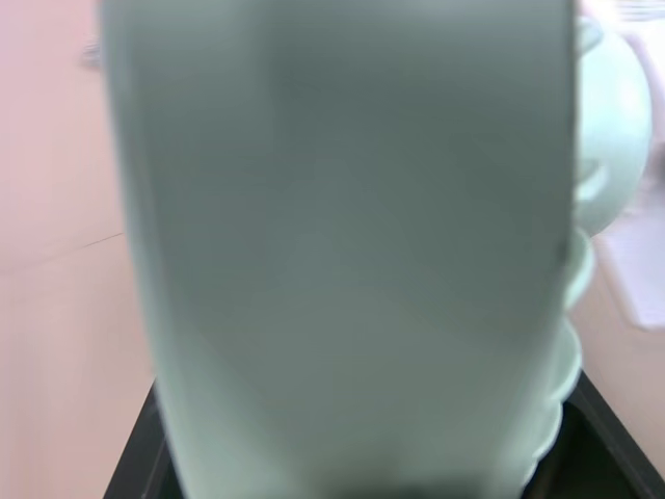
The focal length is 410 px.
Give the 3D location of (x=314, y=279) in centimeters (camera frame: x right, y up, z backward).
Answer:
(-0.4, -0.7, -9.0)

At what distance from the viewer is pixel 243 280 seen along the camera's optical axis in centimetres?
10.3

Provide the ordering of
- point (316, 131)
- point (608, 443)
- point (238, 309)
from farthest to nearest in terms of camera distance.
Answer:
1. point (316, 131)
2. point (238, 309)
3. point (608, 443)

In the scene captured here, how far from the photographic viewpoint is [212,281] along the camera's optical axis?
0.13m

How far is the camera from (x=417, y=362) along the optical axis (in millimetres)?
70

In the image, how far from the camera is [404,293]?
0.277 feet

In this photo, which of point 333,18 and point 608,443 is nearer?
point 608,443

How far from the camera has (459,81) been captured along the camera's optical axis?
12.0cm

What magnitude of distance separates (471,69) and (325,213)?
0.230 feet

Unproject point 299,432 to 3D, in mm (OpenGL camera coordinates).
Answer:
(-5, -29, -64)

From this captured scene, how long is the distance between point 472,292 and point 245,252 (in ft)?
0.19

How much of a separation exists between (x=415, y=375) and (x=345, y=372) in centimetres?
1.2

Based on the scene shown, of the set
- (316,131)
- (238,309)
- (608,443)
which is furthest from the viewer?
(316,131)

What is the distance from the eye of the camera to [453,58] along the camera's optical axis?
4.78 inches

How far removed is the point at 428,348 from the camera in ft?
0.24

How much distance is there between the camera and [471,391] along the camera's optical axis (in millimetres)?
66

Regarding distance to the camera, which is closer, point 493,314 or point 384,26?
point 493,314

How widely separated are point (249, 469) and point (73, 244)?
32.1 centimetres

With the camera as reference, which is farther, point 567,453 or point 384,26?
point 384,26

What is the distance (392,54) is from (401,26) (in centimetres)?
1.1

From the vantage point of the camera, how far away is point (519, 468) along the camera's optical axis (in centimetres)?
6.3

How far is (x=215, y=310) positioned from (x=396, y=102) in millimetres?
80

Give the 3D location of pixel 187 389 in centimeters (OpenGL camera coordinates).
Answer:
(-4.0, -3.9, -11.4)
